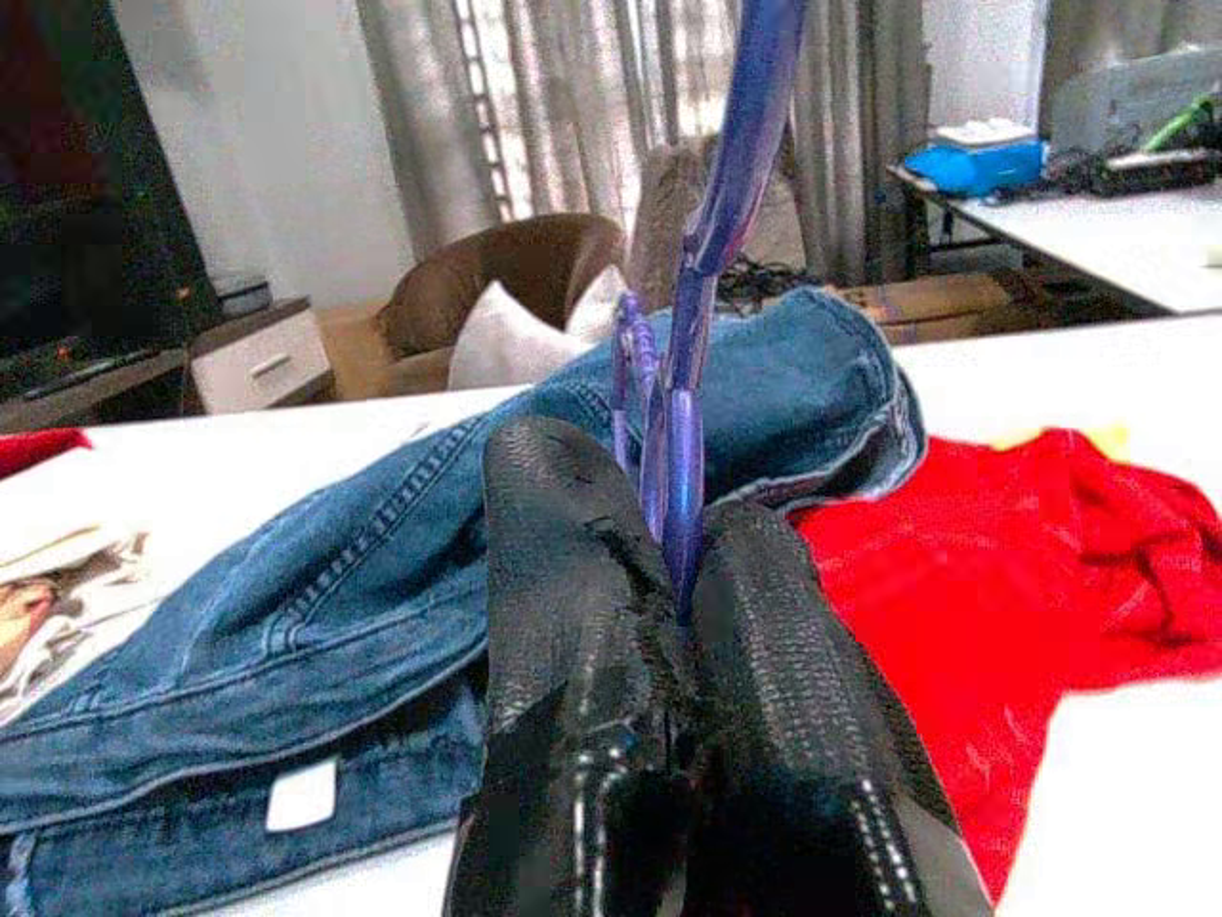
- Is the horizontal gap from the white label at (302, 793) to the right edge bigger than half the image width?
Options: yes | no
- yes
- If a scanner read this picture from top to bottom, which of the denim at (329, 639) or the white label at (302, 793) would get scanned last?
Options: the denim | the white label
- the white label
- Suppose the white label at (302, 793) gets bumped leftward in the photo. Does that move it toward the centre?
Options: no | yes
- no
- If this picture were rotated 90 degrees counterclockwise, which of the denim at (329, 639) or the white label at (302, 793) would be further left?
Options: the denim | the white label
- the denim
